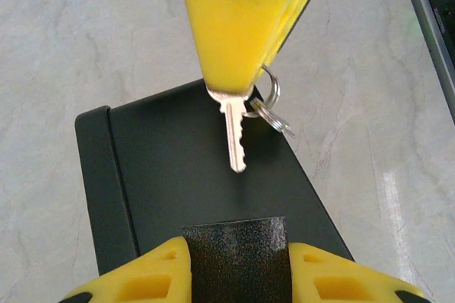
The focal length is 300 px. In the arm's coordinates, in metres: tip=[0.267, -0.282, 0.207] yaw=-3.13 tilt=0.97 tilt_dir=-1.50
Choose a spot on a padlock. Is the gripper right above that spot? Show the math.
Padlock: pixel (238, 272)
Where the gripper would land: (243, 260)
Offset right in the picture: about -0.001 m
Offset up in the picture: about -0.004 m
Picture right, in the arm's axes = (cos(yaw), sin(yaw)) = (cos(-3.13), sin(-3.13)) = (-1.000, -0.012)
Picture up, in the arm's axes = (-sin(yaw), cos(yaw)) = (0.012, -1.000)
Move = offset right * picture right + offset up * picture up = -0.001 * (-1.000, -0.012) + (-0.004) * (0.012, -1.000) = (0.001, 0.004) m
New position = tip + move = (0.267, -0.282) + (0.001, 0.004) = (0.268, -0.278) m
Distance to move = sqrt(0.001^2 + 0.004^2) = 0.004 m
Lined up (within 0.02 m)? 0.004 < 0.02, so yes
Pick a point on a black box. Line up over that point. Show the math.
Black box: pixel (165, 169)
Where the gripper would land: (243, 260)
Offset right in the picture: about -0.032 m
Offset up in the picture: about 0.037 m
Picture right, in the arm's axes = (cos(yaw), sin(yaw)) = (cos(-3.13), sin(-3.13)) = (-1.000, -0.012)
Picture up, in the arm's axes = (-sin(yaw), cos(yaw)) = (0.012, -1.000)
Move = offset right * picture right + offset up * picture up = -0.032 * (-1.000, -0.012) + 0.037 * (0.012, -1.000) = (0.032, -0.037) m
New position = tip + move = (0.267, -0.282) + (0.032, -0.037) = (0.299, -0.319) m
Distance to move = sqrt(0.032^2 + (-0.037)^2) = 0.049 m
Lined up before the move (within 0.02 m)? 0.049 >= 0.02, so no
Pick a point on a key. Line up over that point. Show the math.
Key: pixel (236, 140)
Where the gripper would land: (243, 260)
Offset right in the picture: about -0.001 m
Offset up in the picture: about 0.036 m
Picture right, in the arm's axes = (cos(yaw), sin(yaw)) = (cos(-3.13), sin(-3.13)) = (-1.000, -0.012)
Picture up, in the arm's axes = (-sin(yaw), cos(yaw)) = (0.012, -1.000)
Move = offset right * picture right + offset up * picture up = -0.001 * (-1.000, -0.012) + 0.036 * (0.012, -1.000) = (0.001, -0.036) m
New position = tip + move = (0.267, -0.282) + (0.001, -0.036) = (0.268, -0.318) m
Distance to move = sqrt(0.001^2 + (-0.036)^2) = 0.036 m
Lined up before the move (within 0.02 m)? 0.036 >= 0.02, so no
